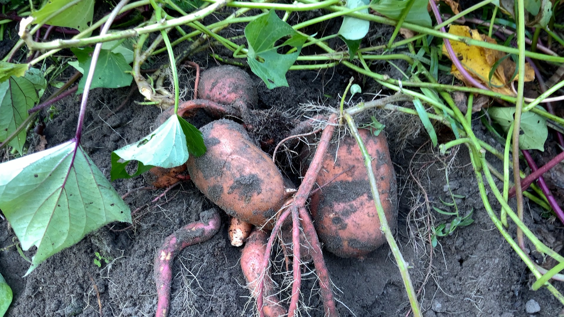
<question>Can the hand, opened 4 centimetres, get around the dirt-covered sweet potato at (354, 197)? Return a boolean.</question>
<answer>false</answer>
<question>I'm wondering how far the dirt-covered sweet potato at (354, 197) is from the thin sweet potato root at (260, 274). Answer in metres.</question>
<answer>0.119 metres</answer>
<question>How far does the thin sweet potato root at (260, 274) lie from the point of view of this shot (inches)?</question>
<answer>16.3 inches</answer>
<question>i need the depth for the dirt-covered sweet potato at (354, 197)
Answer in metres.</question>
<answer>0.433 metres</answer>
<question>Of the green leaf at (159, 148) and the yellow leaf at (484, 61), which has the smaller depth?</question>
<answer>the green leaf</answer>
